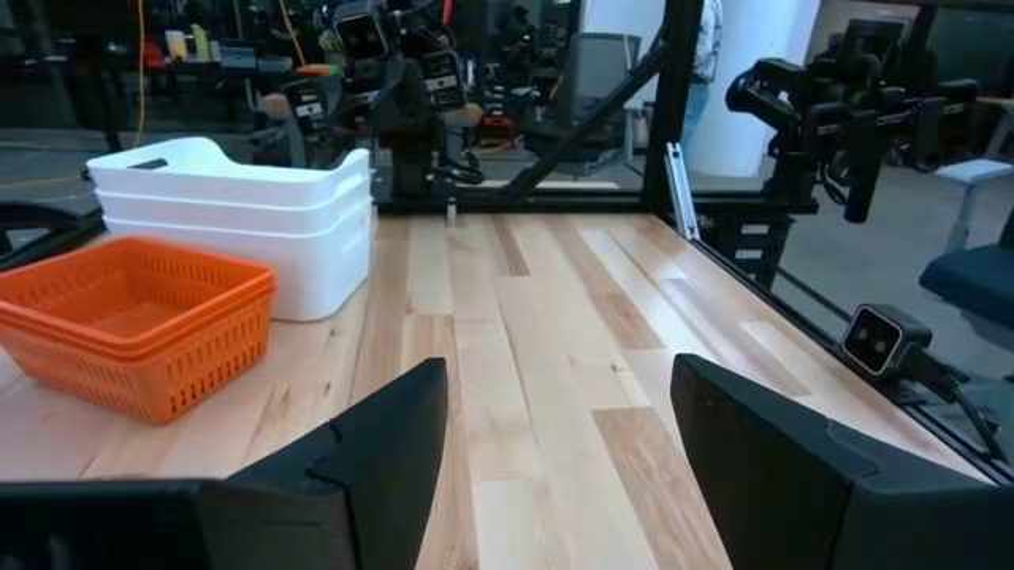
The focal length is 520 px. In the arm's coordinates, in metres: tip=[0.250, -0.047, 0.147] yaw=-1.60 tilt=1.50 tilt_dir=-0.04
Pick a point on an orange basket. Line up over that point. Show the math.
Orange basket: at (135, 317)
Spot straight below the gripper: below the picture
Gap right in the picture ≈ -0.310 m
Gap up in the picture ≈ 0.278 m
Picture right, in the arm's axes = (cos(yaw), sin(yaw)) = (cos(-1.60), sin(-1.60)) = (-0.029, -1.000)
Picture up, in the arm's axes = (-sin(yaw), cos(yaw)) = (1.000, -0.029)
Move = gap right × picture right + gap up × picture up = -0.310 × (-0.029, -1.000) + 0.278 × (1.000, -0.029) = (0.287, 0.302) m
Goal = tip + move = (0.250, -0.047) + (0.287, 0.302) = (0.537, 0.255) m
Length of the move = √(0.287² + 0.302²) = 0.417 m
Lined up before moving (within 0.02 m)? 0.417 ≥ 0.02, so no
